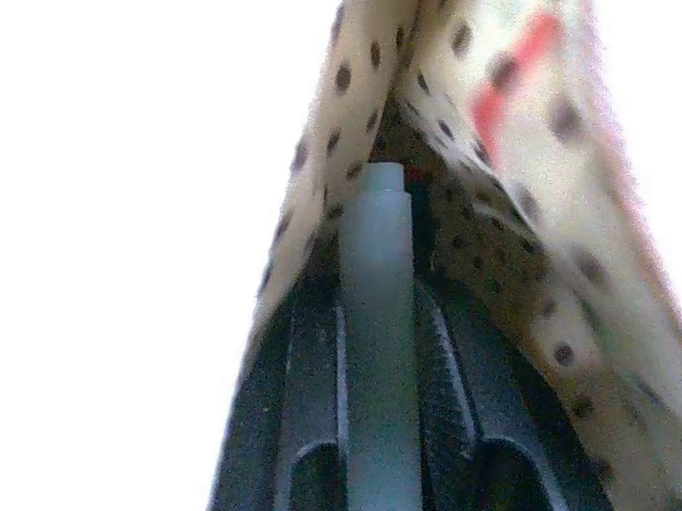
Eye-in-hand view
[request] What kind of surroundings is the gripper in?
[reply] It is between folds of cream, dark-spotted material, with a bright white background on both sides.
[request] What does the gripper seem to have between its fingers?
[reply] It seems to have a pale, slim, marker-like stick with a narrower tip between its fingers.
[request] How far back from the lens is the pale slim marker seen at [380, 323] in mm? Just the number.
[reply] 83
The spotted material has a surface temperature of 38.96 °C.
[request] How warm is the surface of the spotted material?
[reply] Its surface temperature is 38.96 °C.
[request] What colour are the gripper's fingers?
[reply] The gripper's fingers are black.
